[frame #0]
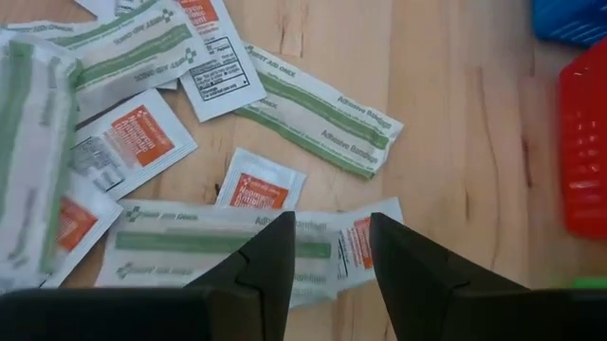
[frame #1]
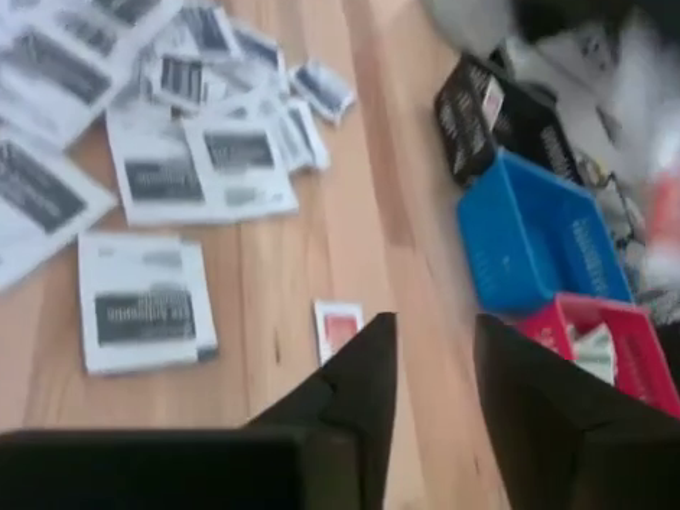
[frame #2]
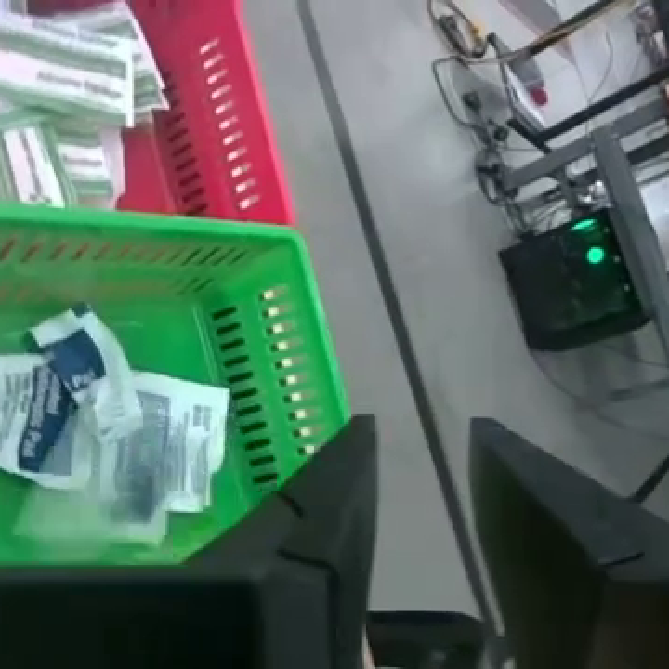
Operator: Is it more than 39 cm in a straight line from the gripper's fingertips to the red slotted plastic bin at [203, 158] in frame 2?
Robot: No.
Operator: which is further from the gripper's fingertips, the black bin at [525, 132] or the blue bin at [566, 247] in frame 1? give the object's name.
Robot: The black bin.
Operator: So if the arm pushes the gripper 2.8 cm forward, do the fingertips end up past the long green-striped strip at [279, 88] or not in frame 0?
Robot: No.
